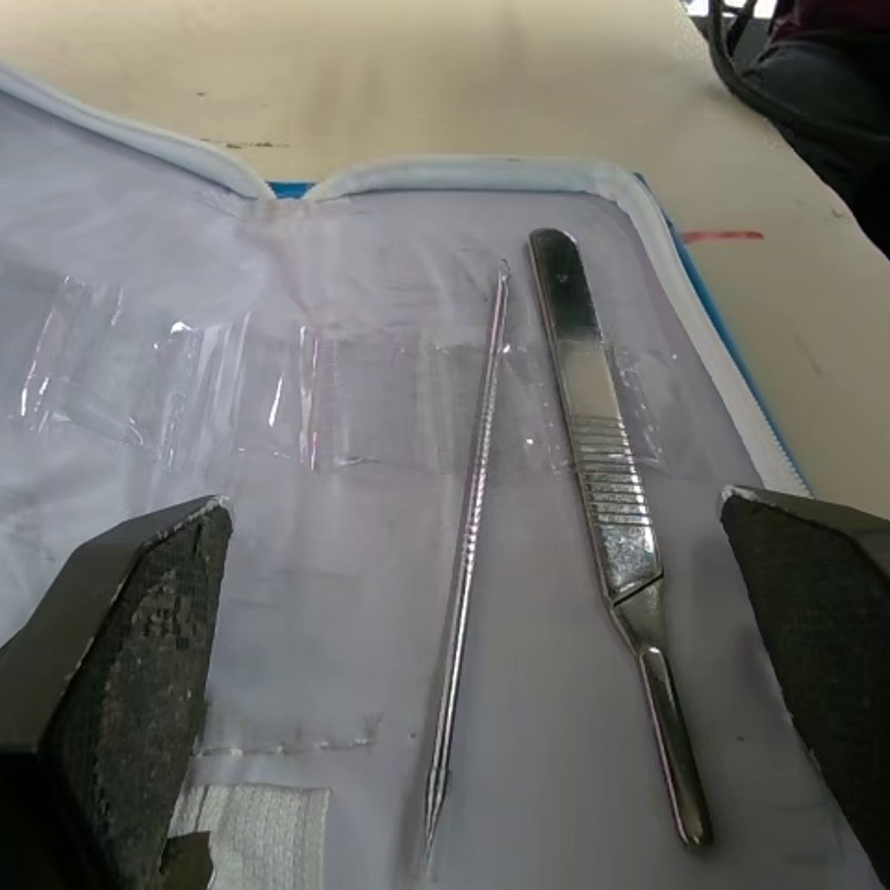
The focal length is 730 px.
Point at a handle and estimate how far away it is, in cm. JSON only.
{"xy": [681, 777], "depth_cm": 8.0}
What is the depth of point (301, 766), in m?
0.081
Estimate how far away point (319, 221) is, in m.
0.147
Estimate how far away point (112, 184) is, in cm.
14.6
